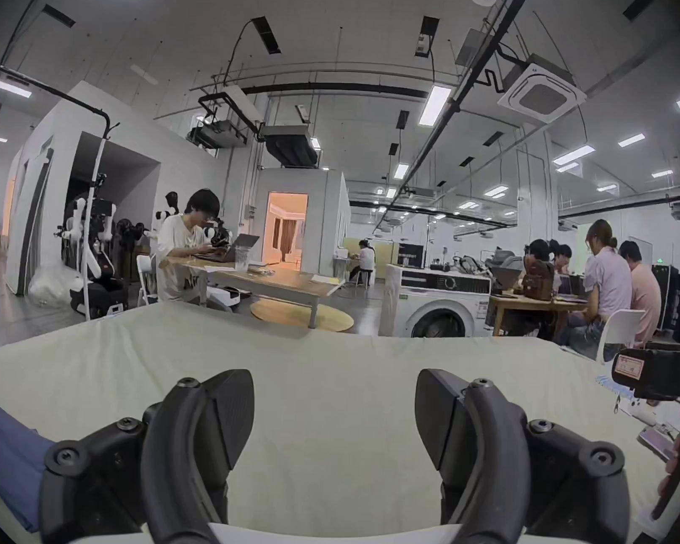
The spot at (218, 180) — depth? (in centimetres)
Close to 538.6 cm.
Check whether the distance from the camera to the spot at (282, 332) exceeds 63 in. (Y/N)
N
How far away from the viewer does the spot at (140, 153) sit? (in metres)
It's roughly 2.966 m from the lens.
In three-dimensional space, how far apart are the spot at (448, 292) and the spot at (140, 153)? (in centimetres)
That's roughly 506.9 cm.
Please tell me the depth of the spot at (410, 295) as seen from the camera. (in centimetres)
Maybe 130.1 cm.
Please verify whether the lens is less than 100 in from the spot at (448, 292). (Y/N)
Y
